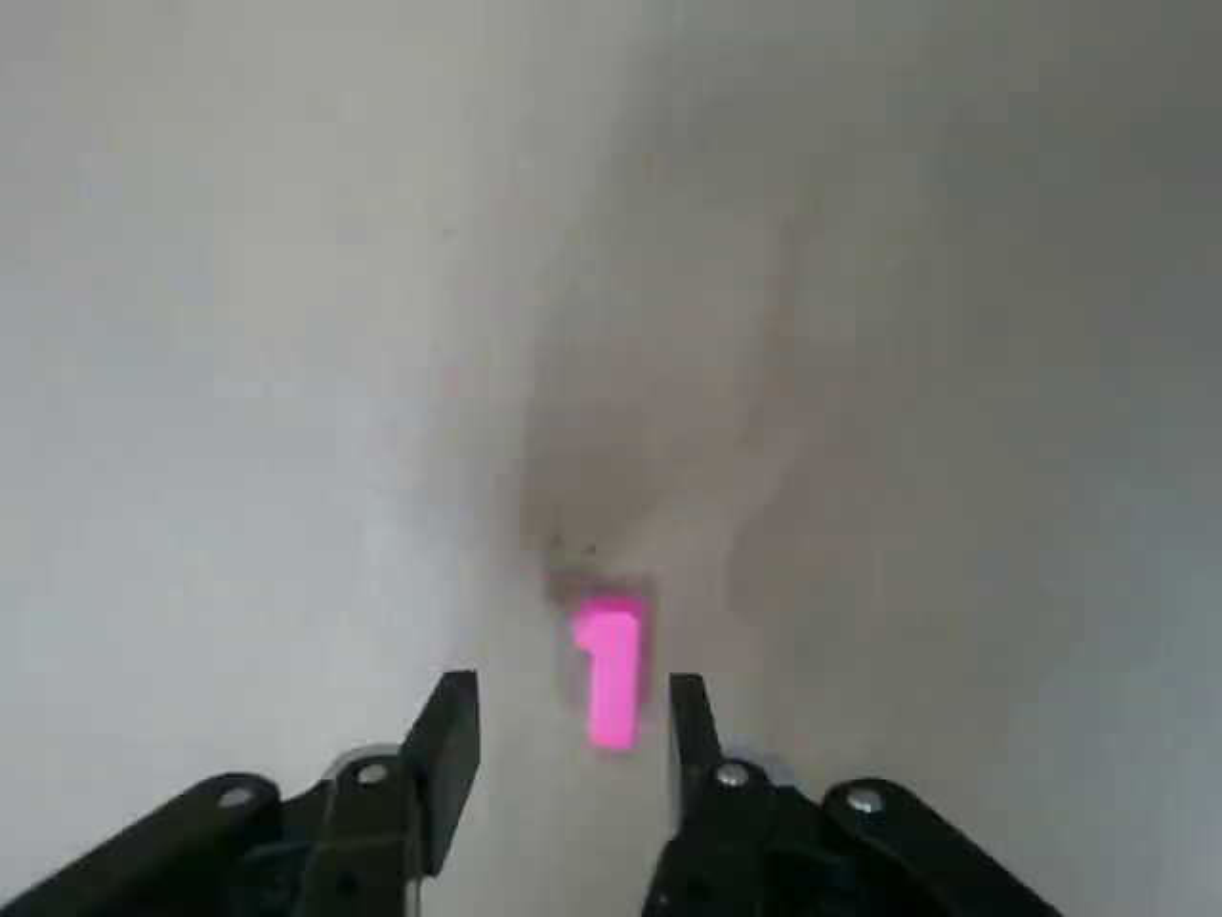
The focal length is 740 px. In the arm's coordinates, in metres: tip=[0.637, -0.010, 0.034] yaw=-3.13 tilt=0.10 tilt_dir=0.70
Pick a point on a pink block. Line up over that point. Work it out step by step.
Pink block: at (608, 625)
Where the gripper would land: (587, 664)
Gap right in the image ≈ 0.005 m
Gap up in the image ≈ 0.010 m
Image right, in the arm's axes = (cos(yaw), sin(yaw)) = (cos(-3.13), sin(-3.13)) = (-1.000, -0.012)
Image up, in the arm's axes = (-sin(yaw), cos(yaw)) = (0.012, -1.000)
Move = gap right · image right + gap up · image up = 0.005 · (-1.000, -0.012) + 0.010 · (0.012, -1.000) = (-0.005, -0.010) m
Target = tip + move = (0.637, -0.010) + (-0.005, -0.010) = (0.632, -0.020) m
Length of the move = √((-0.005)² + (-0.010)²) = 0.011 m
Lined up before moving (within 0.02 m)? 0.011 < 0.02, so yes
